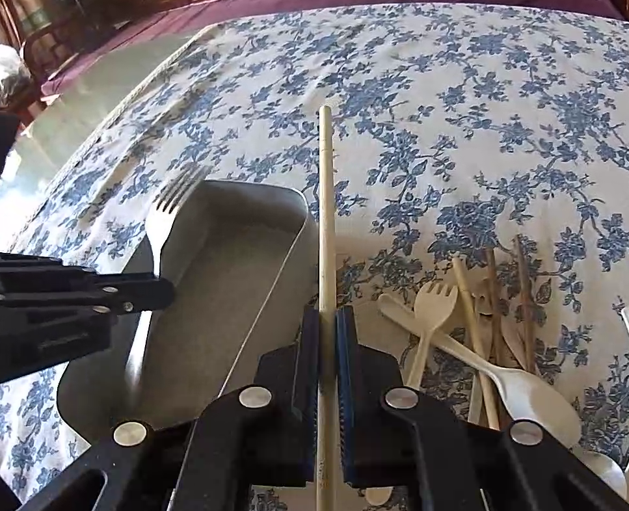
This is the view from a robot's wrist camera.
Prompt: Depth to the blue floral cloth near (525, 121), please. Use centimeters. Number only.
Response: 32.6

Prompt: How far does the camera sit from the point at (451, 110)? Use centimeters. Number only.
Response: 36.2

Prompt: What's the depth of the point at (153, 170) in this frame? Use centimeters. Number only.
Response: 43.1

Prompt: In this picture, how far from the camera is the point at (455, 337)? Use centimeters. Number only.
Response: 23.4

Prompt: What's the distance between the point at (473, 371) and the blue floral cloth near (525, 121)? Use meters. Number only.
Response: 0.247

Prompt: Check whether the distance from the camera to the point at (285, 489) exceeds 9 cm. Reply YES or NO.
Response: YES

